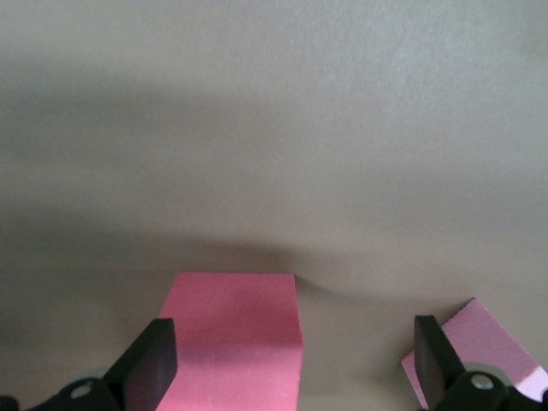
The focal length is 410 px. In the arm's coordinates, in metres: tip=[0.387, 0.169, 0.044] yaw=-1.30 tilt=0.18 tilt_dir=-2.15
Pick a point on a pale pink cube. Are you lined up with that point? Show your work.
Pale pink cube: at (479, 341)
Spot straight below the gripper: (296, 322)
Offset right in the picture ≈ 0.094 m
Offset up in the picture ≈ -0.036 m
Picture right, in the arm's axes = (cos(yaw), sin(yaw)) = (cos(-1.30), sin(-1.30)) = (0.267, -0.964)
Picture up, in the arm's axes = (-sin(yaw), cos(yaw)) = (0.964, 0.267)
Move = offset right × picture right + offset up × picture up = 0.094 × (0.267, -0.964) + (-0.036) × (0.964, 0.267) = (-0.010, -0.100) m
Target = tip + move = (0.387, 0.169) + (-0.010, -0.100) = (0.377, 0.069) m
Distance to move = √((-0.010)² + (-0.100)²) = 0.100 m
Lined up (within 0.02 m)? 0.100 ≥ 0.02, so no
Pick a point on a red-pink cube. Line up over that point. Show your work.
Red-pink cube: at (236, 341)
Spot straight below the gripper: (296, 322)
Offset right in the picture ≈ -0.023 m
Offset up in the picture ≈ -0.001 m
Picture right, in the arm's axes = (cos(yaw), sin(yaw)) = (cos(-1.30), sin(-1.30)) = (0.267, -0.964)
Picture up, in the arm's axes = (-sin(yaw), cos(yaw)) = (0.964, 0.267)
Move = offset right × picture right + offset up × picture up = -0.023 × (0.267, -0.964) + (-0.001) × (0.964, 0.267) = (-0.007, 0.022) m
Target = tip + move = (0.387, 0.169) + (-0.007, 0.022) = (0.380, 0.191) m
Distance to move = √((-0.007)² + 0.022²) = 0.023 m
Lined up to begin with (within 0.02 m)? 0.023 ≥ 0.02, so no
